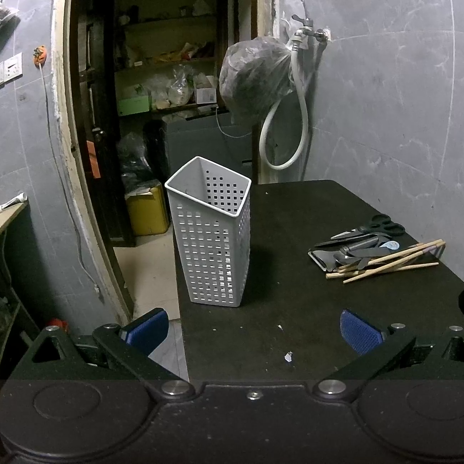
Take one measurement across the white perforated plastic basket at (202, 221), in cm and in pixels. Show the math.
Actual span ~ 19.8 cm
Opposite edges: (205, 303), (208, 160)
Span in pixels = sqrt((208 - 205)**2 + (303 - 160)**2) = 143 px
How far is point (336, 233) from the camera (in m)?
0.514
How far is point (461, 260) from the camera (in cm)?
38.5
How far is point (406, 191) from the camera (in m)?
0.503
